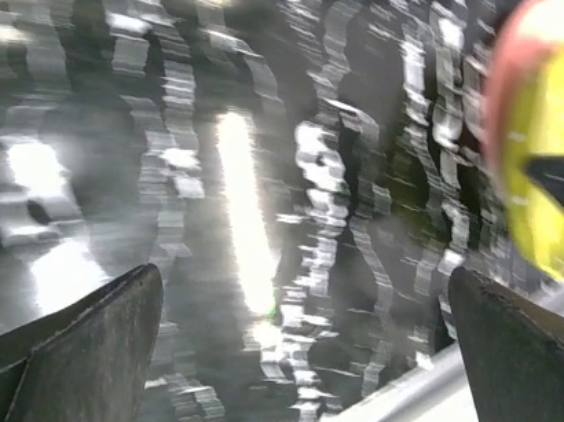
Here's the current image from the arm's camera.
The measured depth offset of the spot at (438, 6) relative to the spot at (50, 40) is 0.146m.
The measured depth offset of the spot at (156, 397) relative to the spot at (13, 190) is 0.049m.
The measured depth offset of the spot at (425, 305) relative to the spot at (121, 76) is 0.151m.
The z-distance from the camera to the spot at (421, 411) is 0.423m.
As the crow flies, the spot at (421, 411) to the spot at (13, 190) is 0.339m.
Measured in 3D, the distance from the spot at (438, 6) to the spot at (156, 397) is 0.326m.
